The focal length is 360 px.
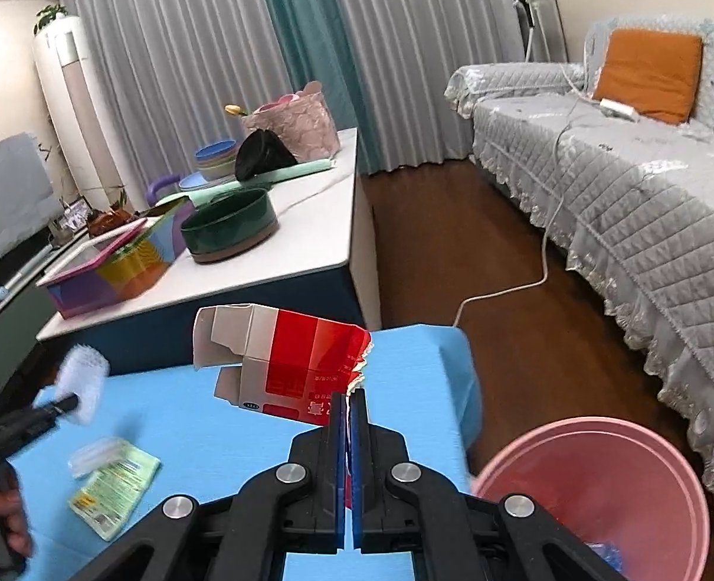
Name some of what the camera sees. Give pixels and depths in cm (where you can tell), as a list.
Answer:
- pink bin [600,495]: 30.1 cm
- clear plastic sleeve [95,450]

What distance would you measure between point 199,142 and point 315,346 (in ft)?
7.626

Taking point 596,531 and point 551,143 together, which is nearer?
point 596,531

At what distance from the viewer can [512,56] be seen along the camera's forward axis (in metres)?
1.722

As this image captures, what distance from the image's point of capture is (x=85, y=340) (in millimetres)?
455

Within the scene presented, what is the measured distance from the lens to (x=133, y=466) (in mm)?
320

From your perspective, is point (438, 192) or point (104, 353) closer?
point (104, 353)

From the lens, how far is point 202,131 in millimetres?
1977

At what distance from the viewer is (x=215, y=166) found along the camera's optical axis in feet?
2.779

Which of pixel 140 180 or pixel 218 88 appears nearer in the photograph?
pixel 218 88

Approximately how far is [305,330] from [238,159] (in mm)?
786

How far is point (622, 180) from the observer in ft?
1.729

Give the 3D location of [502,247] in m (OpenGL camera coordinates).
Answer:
(0.481, 0.146, -1.130)

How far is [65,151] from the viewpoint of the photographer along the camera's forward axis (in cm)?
149.7

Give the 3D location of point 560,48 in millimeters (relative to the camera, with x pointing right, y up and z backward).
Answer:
(1240, 1492, -1579)

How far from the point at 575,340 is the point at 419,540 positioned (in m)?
0.830

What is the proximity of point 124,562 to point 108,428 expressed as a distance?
18.33 inches

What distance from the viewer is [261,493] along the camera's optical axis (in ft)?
0.223
